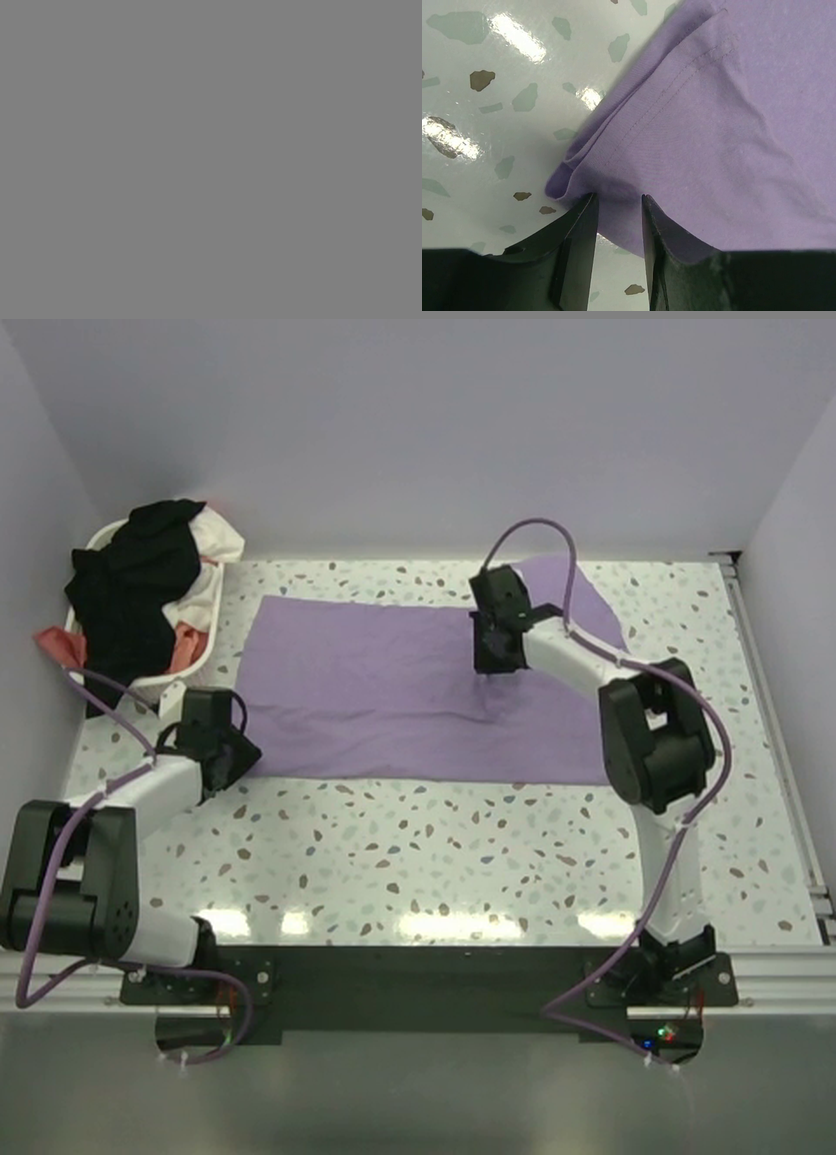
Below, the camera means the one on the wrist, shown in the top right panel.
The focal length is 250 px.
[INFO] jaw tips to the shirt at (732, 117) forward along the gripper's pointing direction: 4.6 cm
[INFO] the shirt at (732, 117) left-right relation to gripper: right
